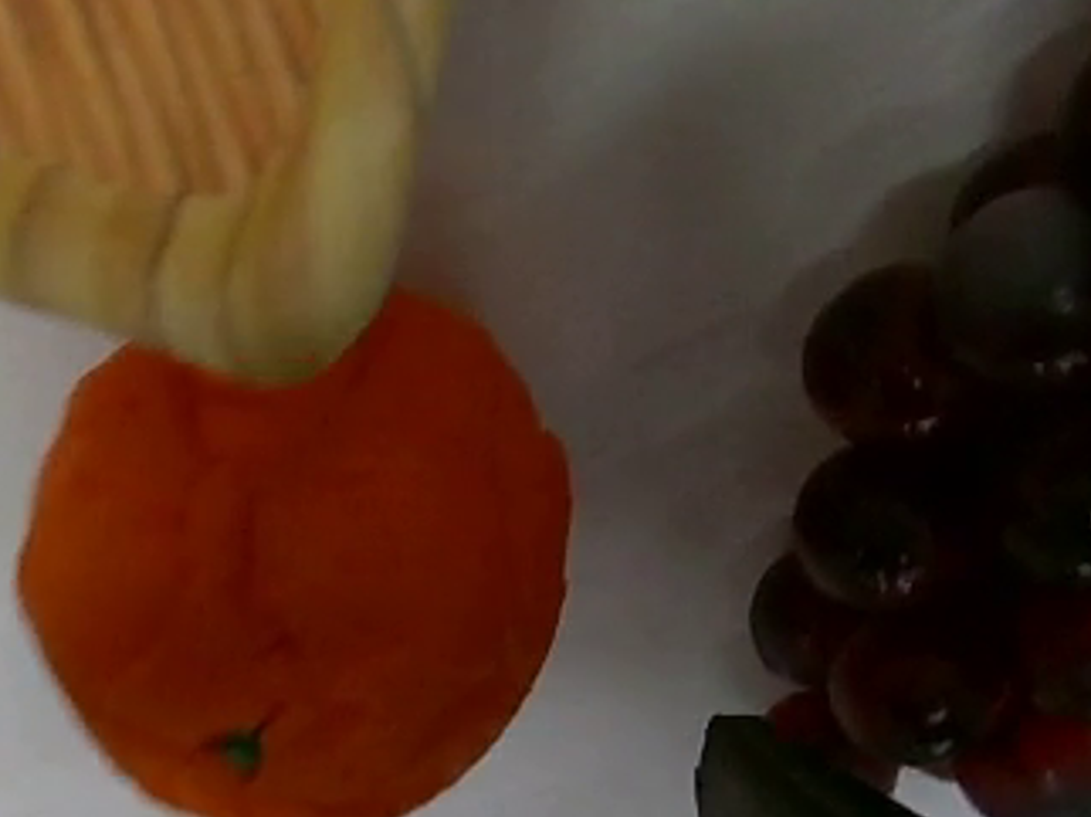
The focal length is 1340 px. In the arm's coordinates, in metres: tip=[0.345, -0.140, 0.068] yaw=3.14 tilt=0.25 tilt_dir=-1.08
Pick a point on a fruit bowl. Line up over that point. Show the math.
Fruit bowl: at (76, 45)
Where the gripper would land: (322, 742)
Offset right in the image ≈ -0.020 m
Offset up in the image ≈ 0.072 m
Image right, in the arm's axes = (cos(yaw), sin(yaw)) = (cos(3.14), sin(3.14)) = (-1.000, 0.002)
Image up, in the arm's axes = (-sin(yaw), cos(yaw)) = (-0.002, -1.000)
Move = offset right × image right + offset up × image up = -0.020 × (-1.000, 0.002) + 0.072 × (-0.002, -1.000) = (0.020, -0.072) m
Target = tip + move = (0.345, -0.140) + (0.020, -0.072) = (0.365, -0.212) m
Distance to move = √(0.020² + (-0.072)²) = 0.075 m
Lined up before moving (within 0.02 m)? 0.075 ≥ 0.02, so no
